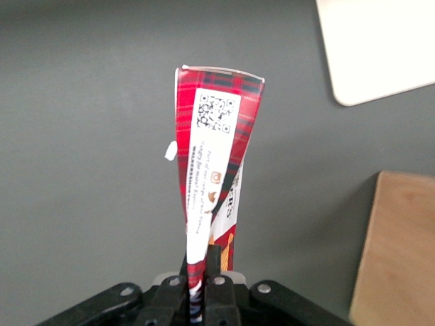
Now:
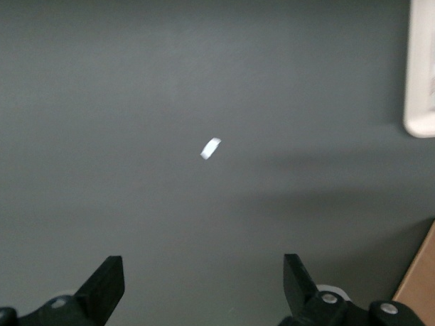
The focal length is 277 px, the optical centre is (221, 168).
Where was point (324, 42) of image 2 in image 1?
[253, 38]
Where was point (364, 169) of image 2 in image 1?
[312, 141]
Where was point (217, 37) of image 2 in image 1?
[160, 48]
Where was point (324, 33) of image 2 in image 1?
[252, 31]
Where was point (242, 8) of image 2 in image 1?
[177, 19]
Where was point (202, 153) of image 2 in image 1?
[166, 155]
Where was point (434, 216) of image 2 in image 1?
[378, 171]
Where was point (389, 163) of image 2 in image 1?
[331, 132]
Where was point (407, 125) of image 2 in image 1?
[337, 97]
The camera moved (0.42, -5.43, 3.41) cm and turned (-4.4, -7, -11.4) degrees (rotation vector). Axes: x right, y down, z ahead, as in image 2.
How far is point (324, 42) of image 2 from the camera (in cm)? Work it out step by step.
Match in image 1: (253, 38)
Lens distortion: small
Corrected for the turn = (253, 38) rotated by (4.4, 7, 11.4) degrees = (319, 20)
Parallax in y = 20 − 42 = -22 px
Pixels from centre = 20 − 168 = -148 px
Depth = (focal length × move down − pixels from centre × move ahead) ÷ parallax = (277 × (-5.43) − (-148) × 3.41) ÷ (-22) = (-1504.11 − (-504.68)) ÷ (-22) = -999.43 ÷ (-22) = 45.4 cm
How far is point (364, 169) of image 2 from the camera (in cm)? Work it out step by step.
Match in image 1: (312, 141)
Lens distortion: small
Corrected for the turn = (312, 141) rotated by (4.4, 7, 11.4) degrees = (358, 141)
Parallax in y = 141 − 169 = -28 px
Pixels from centre = 141 − 168 = -27 px
Depth = (focal length × move down − pixels from centre × move ahead) ÷ parallax = (277 × (-5.43) − (-27) × 3.41) ÷ (-28) = (-1504.11 − (-92.07)) ÷ (-28) = -1412.04 ÷ (-28) = 50.4 cm
